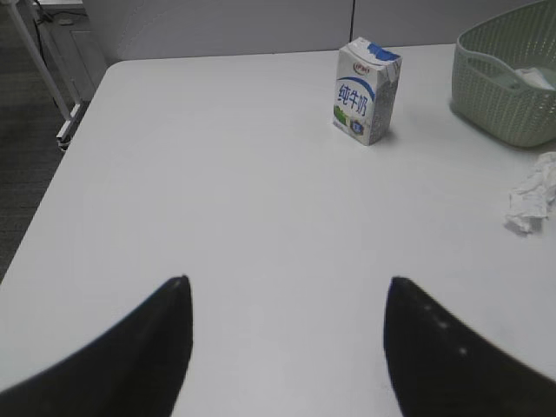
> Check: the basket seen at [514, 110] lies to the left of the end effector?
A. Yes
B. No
B. No
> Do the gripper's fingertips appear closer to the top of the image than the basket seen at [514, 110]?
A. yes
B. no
B. no
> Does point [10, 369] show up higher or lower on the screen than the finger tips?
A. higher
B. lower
B. lower
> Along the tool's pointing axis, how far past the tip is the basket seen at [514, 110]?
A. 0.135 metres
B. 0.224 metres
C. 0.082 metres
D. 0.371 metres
D. 0.371 metres
